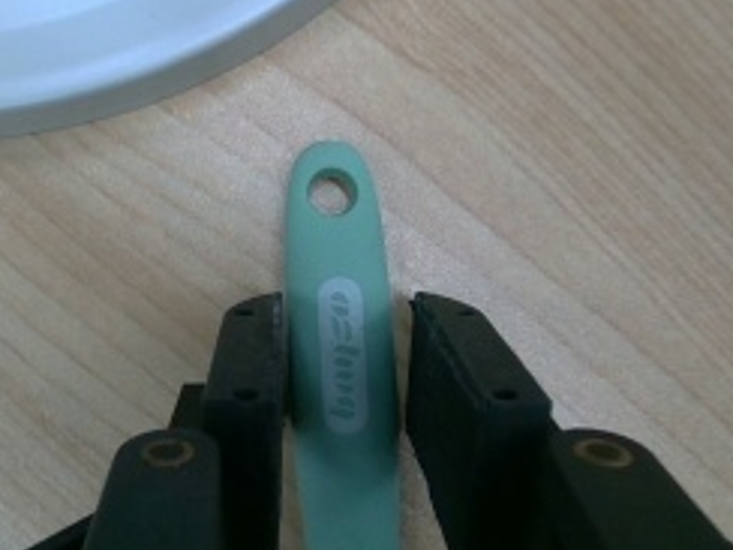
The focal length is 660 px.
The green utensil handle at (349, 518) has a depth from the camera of 10 centimeters.
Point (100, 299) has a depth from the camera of 11 centimeters.
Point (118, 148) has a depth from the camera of 11 centimeters.
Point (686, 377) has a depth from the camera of 12 centimeters.
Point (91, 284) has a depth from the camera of 11 centimeters.
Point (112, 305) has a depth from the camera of 11 centimeters.
